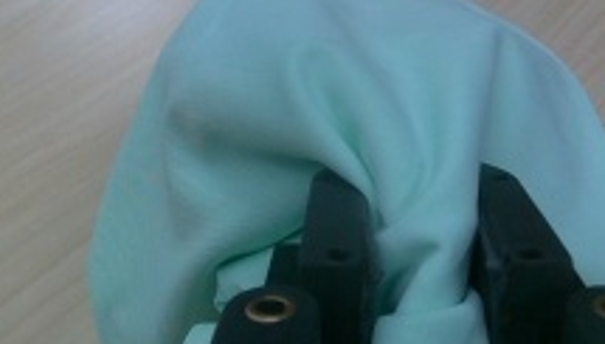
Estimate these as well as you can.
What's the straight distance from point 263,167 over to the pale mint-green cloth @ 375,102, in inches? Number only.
0.9
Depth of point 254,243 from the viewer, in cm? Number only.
11.2
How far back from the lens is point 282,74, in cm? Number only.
10.7
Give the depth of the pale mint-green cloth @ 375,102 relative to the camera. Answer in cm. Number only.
10.5
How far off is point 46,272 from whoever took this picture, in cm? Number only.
24.7
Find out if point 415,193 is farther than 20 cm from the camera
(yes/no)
no
